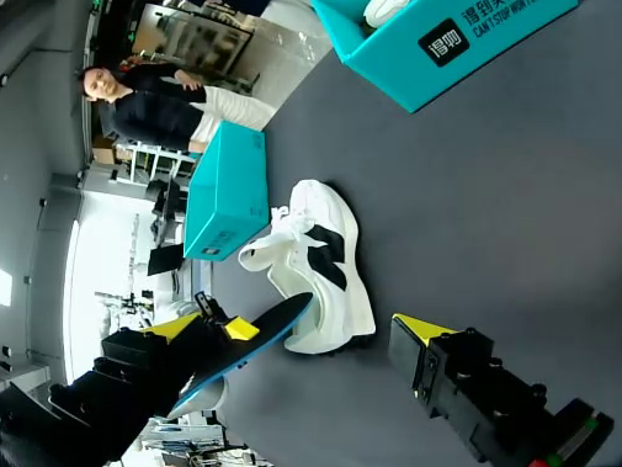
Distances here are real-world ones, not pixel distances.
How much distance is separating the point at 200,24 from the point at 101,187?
148.69 inches

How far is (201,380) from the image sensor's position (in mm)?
229

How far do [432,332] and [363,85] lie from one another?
0.457 metres

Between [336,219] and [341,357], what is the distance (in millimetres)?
222

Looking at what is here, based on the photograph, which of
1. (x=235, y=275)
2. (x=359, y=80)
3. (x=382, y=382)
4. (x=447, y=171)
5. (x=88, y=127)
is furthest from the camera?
(x=88, y=127)

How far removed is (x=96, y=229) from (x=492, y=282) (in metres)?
5.117

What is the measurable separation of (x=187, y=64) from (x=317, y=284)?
395.6 cm

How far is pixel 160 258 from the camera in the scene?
1.394m

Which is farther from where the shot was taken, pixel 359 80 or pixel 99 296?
pixel 99 296

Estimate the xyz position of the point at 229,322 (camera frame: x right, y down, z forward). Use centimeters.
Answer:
(-10.4, 11.6, 31.1)

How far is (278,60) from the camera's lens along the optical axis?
9.016 ft

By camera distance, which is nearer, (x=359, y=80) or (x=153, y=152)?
(x=359, y=80)

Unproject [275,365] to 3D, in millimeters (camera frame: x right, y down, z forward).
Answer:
(-79, 303, 535)

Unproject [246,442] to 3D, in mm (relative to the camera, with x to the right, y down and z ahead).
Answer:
(-194, 677, 611)

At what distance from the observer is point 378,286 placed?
352mm

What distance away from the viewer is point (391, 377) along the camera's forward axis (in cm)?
30.6

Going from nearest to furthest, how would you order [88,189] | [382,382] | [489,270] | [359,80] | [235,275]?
[489,270] < [382,382] < [359,80] < [235,275] < [88,189]

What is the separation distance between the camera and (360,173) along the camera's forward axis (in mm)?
407

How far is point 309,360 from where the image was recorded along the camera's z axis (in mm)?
445

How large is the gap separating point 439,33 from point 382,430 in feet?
1.712

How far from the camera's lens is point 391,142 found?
361 millimetres

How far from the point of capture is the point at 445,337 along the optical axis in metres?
0.070

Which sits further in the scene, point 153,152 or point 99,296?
point 153,152
